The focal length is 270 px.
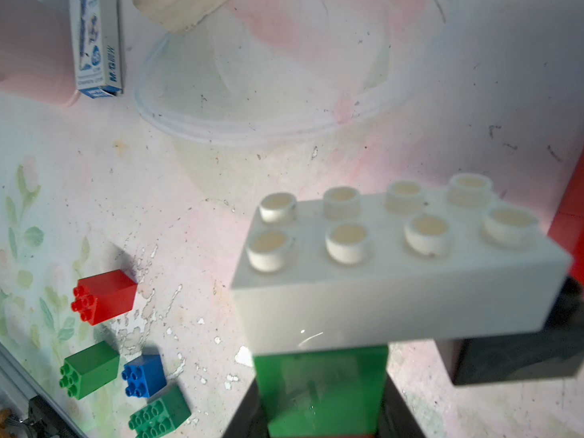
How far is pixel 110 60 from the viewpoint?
0.908ft

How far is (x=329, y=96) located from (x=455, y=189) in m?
0.146

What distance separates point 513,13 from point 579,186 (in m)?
0.092

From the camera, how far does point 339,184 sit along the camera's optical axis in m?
0.190

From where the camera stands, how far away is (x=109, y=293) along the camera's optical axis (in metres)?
0.289

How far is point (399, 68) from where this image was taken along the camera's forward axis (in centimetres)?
16.4

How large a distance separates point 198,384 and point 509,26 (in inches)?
14.16

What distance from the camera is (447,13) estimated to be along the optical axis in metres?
0.149

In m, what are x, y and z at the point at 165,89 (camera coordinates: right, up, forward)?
(-0.116, 0.113, 0.263)

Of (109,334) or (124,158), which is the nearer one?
(124,158)

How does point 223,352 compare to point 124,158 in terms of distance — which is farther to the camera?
point 124,158

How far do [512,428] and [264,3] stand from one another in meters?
0.315

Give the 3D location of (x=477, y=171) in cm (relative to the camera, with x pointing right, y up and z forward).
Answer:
(10.9, 2.6, 14.9)

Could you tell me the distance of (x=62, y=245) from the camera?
377mm

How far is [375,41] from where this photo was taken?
0.170 meters

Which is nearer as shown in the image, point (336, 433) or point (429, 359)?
point (336, 433)

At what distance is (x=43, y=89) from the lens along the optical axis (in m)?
0.300
